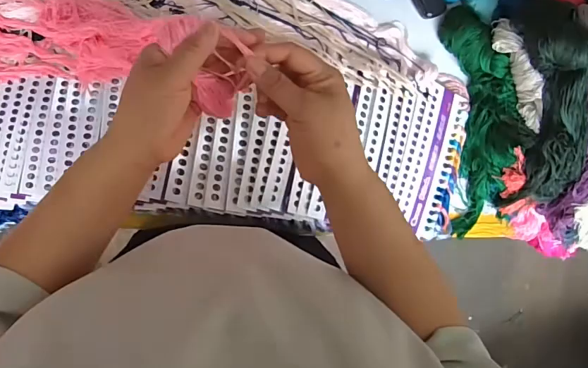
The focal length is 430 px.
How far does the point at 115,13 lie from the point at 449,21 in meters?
0.543

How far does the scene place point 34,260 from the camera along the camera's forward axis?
29.8cm

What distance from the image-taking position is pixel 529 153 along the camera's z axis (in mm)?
640

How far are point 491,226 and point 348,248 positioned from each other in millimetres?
522

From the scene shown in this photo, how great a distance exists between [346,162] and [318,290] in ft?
0.334

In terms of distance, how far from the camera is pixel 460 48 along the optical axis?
639 millimetres

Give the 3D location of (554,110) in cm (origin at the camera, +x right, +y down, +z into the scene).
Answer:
(42.0, -11.4, 59.0)

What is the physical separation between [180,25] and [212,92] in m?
0.065

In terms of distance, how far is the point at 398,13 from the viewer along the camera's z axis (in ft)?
2.199

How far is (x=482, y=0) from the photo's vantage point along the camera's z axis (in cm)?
63.6

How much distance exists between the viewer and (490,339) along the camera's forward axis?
5.967 ft

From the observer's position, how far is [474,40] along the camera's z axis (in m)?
0.618

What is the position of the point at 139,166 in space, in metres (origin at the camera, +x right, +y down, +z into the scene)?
(-0.118, -0.014, 0.318)

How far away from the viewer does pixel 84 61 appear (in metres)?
0.563

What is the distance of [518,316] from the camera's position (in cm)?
177.0

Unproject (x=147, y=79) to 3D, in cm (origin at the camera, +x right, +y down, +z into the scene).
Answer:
(-11.0, -8.2, 31.3)
